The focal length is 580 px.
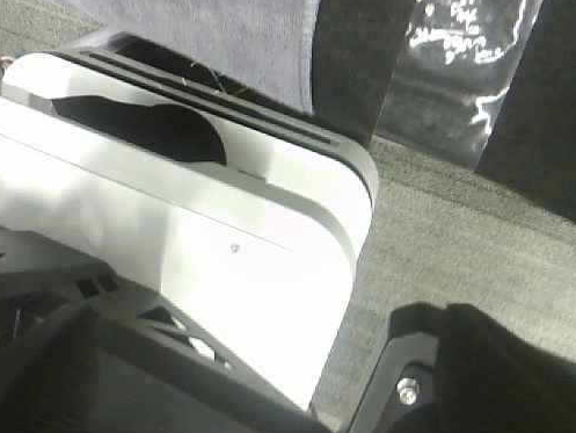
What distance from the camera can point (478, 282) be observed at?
112.2 centimetres

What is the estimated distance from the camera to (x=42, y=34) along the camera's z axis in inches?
47.96

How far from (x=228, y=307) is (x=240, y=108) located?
319 millimetres

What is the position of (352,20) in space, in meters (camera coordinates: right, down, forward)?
(0.027, -0.081, 0.239)

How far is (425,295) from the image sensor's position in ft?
3.79

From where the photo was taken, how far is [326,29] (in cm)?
24.2

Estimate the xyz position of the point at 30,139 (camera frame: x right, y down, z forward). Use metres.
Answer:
(-0.239, -0.071, 0.530)

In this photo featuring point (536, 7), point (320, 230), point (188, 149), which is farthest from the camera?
point (188, 149)

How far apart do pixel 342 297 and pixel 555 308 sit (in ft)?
2.48

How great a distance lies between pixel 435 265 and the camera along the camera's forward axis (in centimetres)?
112.9

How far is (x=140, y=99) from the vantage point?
698mm

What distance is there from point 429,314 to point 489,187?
2.832 feet

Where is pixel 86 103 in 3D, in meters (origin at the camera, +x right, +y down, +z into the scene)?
(-0.220, -0.123, 0.623)

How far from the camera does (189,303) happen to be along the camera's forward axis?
0.54 meters

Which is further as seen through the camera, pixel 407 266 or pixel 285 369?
pixel 407 266

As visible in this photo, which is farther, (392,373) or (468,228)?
(468,228)

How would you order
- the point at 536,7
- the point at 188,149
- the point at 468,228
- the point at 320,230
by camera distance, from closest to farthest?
1. the point at 536,7
2. the point at 320,230
3. the point at 188,149
4. the point at 468,228

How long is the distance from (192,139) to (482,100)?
45.6 cm

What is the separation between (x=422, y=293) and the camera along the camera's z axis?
1.16 m

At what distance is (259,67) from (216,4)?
33 mm

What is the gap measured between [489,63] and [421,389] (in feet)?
0.44

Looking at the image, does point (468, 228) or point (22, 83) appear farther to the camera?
point (468, 228)

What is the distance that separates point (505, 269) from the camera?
1.10 metres
